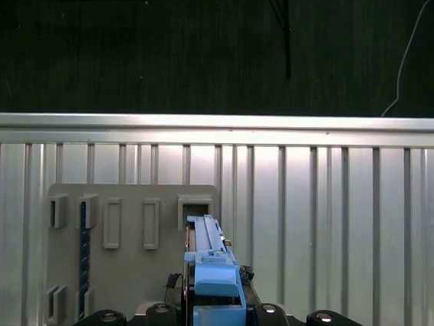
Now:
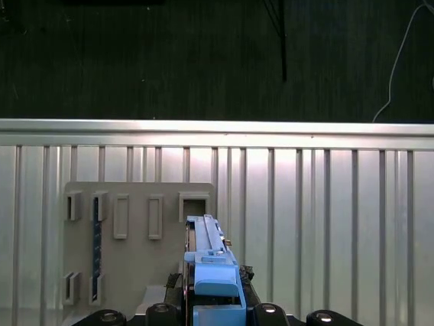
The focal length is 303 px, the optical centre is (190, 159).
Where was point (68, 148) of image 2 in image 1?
[53, 146]
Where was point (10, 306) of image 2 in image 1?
out of view
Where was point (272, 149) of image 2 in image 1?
[283, 147]
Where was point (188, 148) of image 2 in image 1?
[188, 145]
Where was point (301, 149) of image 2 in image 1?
[315, 147]
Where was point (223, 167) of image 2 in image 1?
[228, 167]
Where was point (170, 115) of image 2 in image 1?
[169, 113]
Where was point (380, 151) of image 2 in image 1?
[405, 149]
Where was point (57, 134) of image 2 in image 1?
[41, 130]
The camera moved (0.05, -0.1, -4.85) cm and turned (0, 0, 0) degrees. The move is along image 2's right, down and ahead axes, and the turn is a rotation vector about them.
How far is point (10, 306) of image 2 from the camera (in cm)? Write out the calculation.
Same point in image 1: out of view, so can't triangulate
Estimated depth: about 41.7 cm
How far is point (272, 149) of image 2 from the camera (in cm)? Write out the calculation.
Same point in image 1: (283, 147)
Lens distortion: small
With the camera's turn undone = (283, 147) rotated by (0, 0, 0) degrees = (283, 147)
Disparity in x = 283 - 272 = 11 px
Pixels from centre = 283 - 190 = 93 px
Depth = (focal length * move right - pixels from centre * move ahead) / disparity = (303 * 0.05 - 93 * (-4.85)) / 11 = (15.15 - (-451.05)) / 11 = 466.2 / 11 = 42.4 cm
